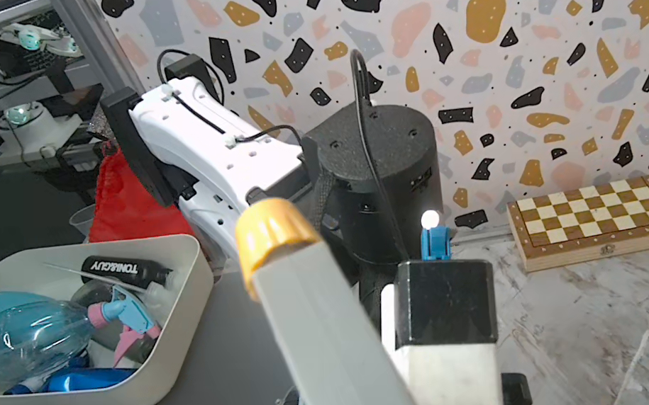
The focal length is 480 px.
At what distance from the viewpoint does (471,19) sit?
0.62 meters

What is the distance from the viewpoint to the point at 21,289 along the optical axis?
0.88 meters

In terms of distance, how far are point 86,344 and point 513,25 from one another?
0.70 m

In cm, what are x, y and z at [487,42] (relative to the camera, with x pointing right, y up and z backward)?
(22.5, 20.4, -63.5)

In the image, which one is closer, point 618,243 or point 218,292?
point 618,243

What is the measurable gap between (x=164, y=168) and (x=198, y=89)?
0.269 feet

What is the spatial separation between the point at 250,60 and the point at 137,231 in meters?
0.35

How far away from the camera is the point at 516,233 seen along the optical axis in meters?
0.68

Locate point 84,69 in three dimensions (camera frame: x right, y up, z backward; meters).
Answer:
(-0.332, 0.175, -0.793)

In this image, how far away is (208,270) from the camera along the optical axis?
79.7 centimetres

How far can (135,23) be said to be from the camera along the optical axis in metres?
0.67

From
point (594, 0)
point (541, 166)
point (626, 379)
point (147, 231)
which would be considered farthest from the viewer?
point (147, 231)

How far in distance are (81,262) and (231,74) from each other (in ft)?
1.28

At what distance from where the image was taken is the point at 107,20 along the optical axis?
67.0 centimetres

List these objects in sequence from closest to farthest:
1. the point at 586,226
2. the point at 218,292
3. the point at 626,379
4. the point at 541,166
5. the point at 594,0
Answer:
the point at 626,379, the point at 594,0, the point at 586,226, the point at 541,166, the point at 218,292

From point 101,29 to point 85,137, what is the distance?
720 mm

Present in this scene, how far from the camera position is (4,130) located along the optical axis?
50.71 inches

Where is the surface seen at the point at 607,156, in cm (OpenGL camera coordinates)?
(45.9, 7.2, -70.7)

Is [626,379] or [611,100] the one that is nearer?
[626,379]

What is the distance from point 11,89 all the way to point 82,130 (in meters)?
0.57

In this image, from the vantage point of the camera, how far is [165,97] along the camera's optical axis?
411mm

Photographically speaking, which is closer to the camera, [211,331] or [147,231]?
[211,331]

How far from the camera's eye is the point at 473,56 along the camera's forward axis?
25.56 inches
